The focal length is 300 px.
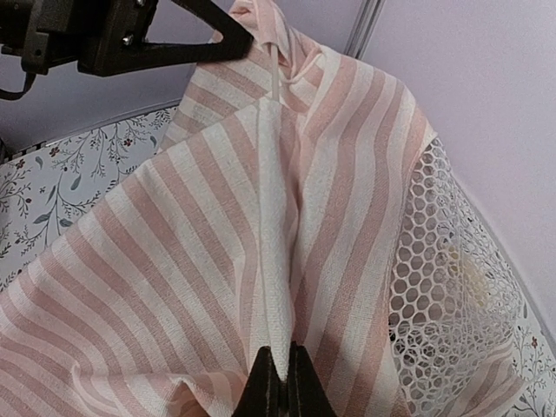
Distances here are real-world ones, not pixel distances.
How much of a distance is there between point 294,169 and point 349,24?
1.880 ft

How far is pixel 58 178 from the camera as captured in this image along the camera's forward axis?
32.9 cm

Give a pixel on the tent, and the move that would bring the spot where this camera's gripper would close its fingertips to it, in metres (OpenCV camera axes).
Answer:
(174, 261), offset (-0.046, -0.029, 0.026)

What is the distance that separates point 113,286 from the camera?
111mm

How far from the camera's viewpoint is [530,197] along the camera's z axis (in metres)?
0.353

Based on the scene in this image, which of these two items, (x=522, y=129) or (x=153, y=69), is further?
(x=153, y=69)

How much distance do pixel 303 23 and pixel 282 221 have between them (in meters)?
0.526

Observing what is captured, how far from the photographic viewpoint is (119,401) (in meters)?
0.092

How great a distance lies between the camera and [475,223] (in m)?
0.413

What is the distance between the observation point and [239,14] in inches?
5.43

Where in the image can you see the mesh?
(443, 287)

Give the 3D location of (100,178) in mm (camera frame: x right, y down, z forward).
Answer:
(-237, -38, 342)

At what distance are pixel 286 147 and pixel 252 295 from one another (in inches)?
2.31

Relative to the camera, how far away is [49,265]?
0.329ft

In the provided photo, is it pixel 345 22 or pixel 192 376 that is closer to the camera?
pixel 192 376

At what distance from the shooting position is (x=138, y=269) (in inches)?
4.54

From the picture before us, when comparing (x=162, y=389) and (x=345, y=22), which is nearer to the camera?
(x=162, y=389)

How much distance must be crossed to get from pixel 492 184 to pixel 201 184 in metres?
0.491

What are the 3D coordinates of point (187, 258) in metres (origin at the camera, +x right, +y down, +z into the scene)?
(-0.039, 0.022, 0.120)
